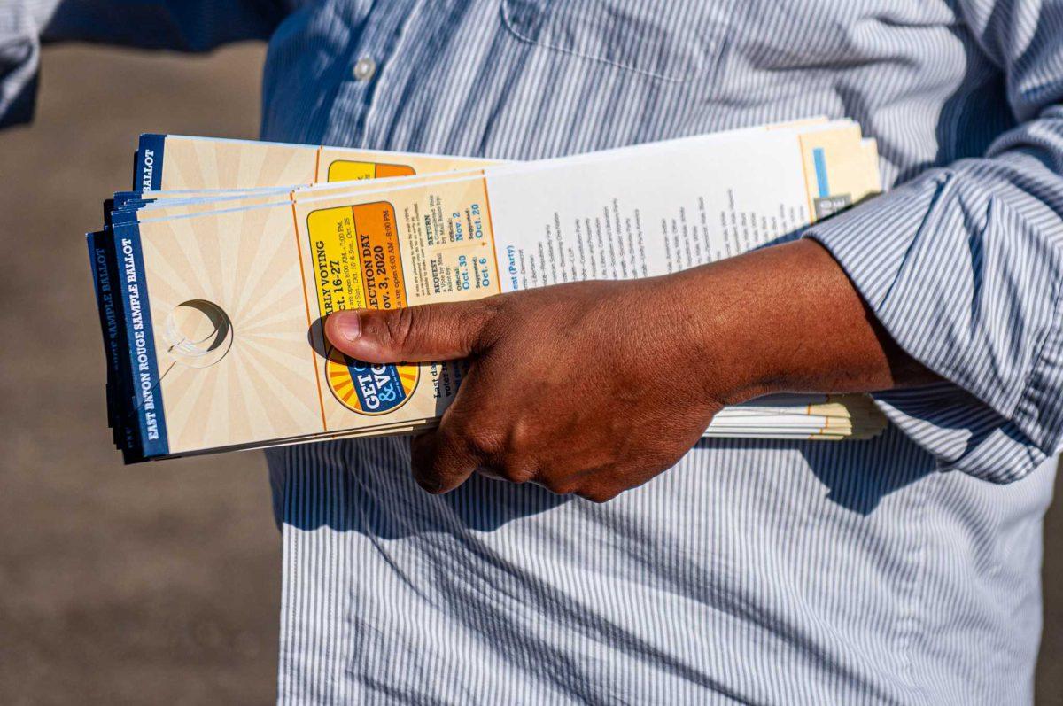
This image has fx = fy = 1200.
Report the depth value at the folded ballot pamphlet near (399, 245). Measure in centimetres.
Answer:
Around 50.0cm
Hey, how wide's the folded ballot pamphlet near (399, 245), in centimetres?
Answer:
Around 11.1cm
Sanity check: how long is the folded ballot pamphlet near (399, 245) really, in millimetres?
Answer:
Around 330mm
